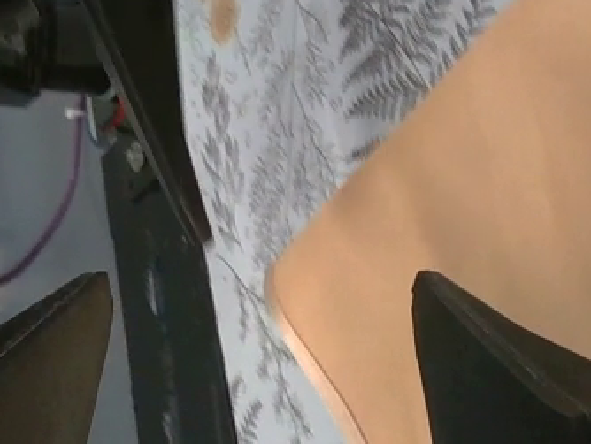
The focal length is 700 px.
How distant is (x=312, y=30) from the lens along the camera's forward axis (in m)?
0.310

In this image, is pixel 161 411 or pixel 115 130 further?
pixel 115 130

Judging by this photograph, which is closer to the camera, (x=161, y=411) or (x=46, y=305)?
(x=46, y=305)

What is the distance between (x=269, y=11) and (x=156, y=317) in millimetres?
209

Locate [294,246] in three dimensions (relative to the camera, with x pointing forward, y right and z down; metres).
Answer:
(0.310, -0.001, 0.011)

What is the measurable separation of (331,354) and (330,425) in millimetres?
32

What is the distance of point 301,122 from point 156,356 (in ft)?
0.664

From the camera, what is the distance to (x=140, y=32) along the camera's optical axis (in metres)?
0.161

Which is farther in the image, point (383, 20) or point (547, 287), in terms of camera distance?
point (383, 20)

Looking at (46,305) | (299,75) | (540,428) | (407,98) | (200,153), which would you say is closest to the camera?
(540,428)

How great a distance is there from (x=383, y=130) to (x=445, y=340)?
6.34 inches

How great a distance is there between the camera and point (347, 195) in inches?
11.20

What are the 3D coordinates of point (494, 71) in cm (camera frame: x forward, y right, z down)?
(23.0, 6.5, -5.0)

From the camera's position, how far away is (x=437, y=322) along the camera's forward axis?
128mm

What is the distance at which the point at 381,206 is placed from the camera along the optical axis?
27.0 cm

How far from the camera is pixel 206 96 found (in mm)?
389

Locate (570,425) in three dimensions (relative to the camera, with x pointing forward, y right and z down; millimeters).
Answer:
(74, 29, 21)

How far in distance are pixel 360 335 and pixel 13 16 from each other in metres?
0.176

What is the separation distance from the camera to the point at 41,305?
0.388 ft

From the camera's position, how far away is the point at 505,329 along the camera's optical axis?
0.352ft

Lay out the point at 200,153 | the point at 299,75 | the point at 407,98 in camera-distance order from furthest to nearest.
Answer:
1. the point at 200,153
2. the point at 299,75
3. the point at 407,98

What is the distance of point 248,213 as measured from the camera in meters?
0.354

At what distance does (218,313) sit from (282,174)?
0.095 meters
